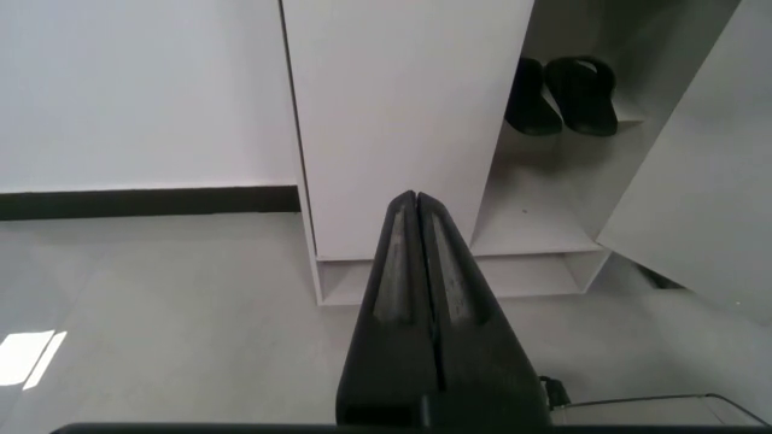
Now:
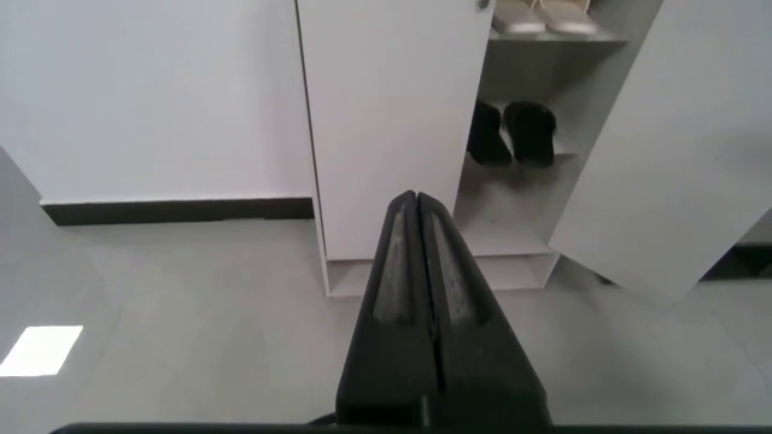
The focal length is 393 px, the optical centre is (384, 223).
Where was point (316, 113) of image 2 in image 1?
[297, 60]
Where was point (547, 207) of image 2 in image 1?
[594, 194]
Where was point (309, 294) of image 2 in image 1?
[297, 304]
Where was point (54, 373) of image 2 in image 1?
out of view
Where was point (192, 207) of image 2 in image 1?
[156, 198]
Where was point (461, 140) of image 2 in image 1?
[496, 99]
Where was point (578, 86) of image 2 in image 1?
[642, 34]
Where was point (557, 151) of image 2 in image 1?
[620, 116]
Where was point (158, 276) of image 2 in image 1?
[111, 283]
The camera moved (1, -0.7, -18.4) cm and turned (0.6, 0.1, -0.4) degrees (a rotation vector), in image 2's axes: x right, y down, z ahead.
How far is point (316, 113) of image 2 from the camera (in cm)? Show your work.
Match in image 1: (297, 60)
Lens distortion: small
Corrected for the turn = (297, 60) rotated by (-0.6, -0.1, 0.4) degrees = (298, 64)
Shift in y = 64 - 113 = -49 px
Pixels from centre = 64 - 223 = -159 px
Depth = (focal length * move down - pixels from centre * move ahead) / shift = (393 * (-0.7) - (-159) * (-18.4)) / (-49) = (-275.1 - 2925.6) / (-49) = -3200.7 / (-49) = 65.3 cm
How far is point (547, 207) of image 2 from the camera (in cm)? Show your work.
Match in image 1: (594, 194)
Lens distortion: small
Corrected for the turn = (594, 194) rotated by (-0.6, -0.1, 0.4) degrees = (593, 200)
Shift in x = 593 - 547 = 46 px
Pixels from centre = 593 - 384 = 209 px
Depth = (focal length * move right - pixels from centre * move ahead) / shift = (393 * 1 - 209 * (-18.4)) / 46 = (393 - (-3845.6)) / 46 = 4238.6 / 46 = 92.1 cm
